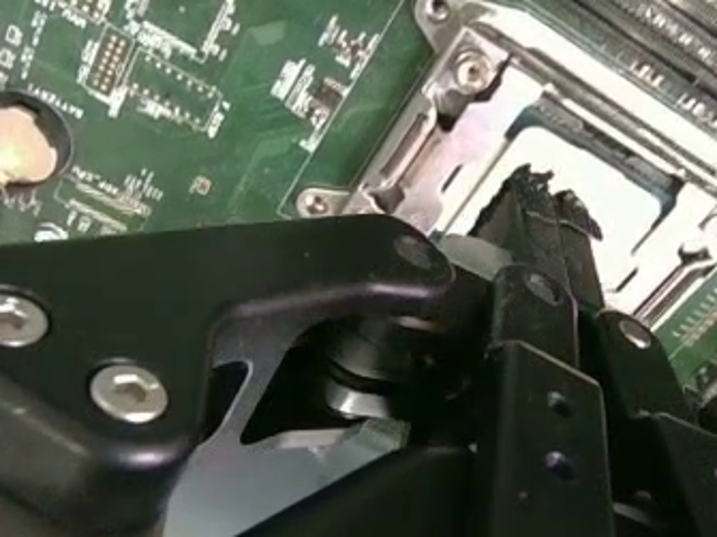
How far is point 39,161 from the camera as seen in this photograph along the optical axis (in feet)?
0.68

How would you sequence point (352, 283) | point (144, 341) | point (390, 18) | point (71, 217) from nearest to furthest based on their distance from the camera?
point (144, 341), point (352, 283), point (390, 18), point (71, 217)

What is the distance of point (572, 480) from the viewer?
7.9 cm

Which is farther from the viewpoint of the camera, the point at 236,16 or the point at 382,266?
the point at 236,16

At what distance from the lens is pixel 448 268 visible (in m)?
0.11

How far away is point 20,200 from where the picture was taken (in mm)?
222

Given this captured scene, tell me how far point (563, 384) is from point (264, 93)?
12.2cm

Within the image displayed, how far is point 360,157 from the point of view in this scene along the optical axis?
20.0 centimetres

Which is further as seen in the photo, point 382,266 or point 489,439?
point 382,266

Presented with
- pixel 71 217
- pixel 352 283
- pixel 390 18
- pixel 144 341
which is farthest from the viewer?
pixel 71 217

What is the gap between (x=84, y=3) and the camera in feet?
0.63

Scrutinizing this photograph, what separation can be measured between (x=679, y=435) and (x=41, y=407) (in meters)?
0.07

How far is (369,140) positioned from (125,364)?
129 millimetres

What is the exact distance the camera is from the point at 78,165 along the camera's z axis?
21.4 centimetres

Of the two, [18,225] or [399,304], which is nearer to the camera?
[399,304]

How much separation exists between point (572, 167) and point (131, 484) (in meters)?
0.14

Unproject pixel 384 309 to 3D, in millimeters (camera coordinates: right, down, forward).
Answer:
(3, 5, 104)

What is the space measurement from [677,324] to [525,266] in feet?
0.35

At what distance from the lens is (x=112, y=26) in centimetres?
19.3

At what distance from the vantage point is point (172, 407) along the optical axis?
0.240 feet

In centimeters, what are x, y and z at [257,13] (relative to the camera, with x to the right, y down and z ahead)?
(-2.1, -5.4, 18.6)

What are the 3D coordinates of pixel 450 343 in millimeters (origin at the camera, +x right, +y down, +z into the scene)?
(12, 10, 112)

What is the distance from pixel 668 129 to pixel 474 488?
0.13 metres
